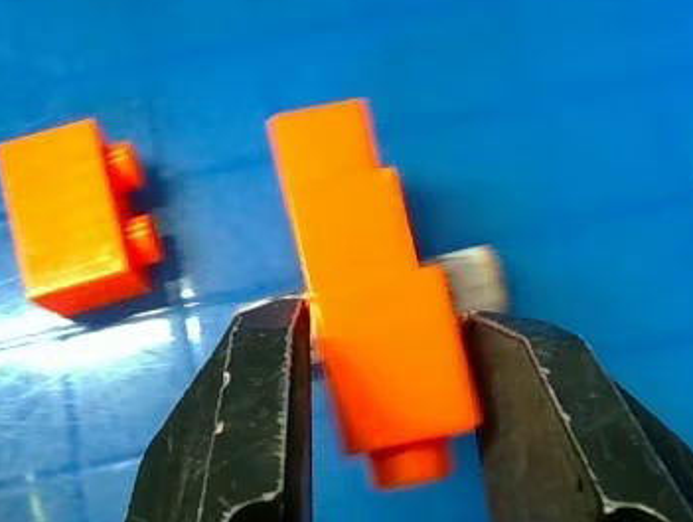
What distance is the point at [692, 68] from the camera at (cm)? I'd estimate 16.0 centimeters.
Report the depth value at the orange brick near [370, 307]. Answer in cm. I'd say 10.3 centimeters.
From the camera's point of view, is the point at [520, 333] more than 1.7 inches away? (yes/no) Yes
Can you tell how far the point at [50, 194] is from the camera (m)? Close to 0.136 meters.
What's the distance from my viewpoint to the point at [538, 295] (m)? That's 0.145 meters.
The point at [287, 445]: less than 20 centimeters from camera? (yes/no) Yes
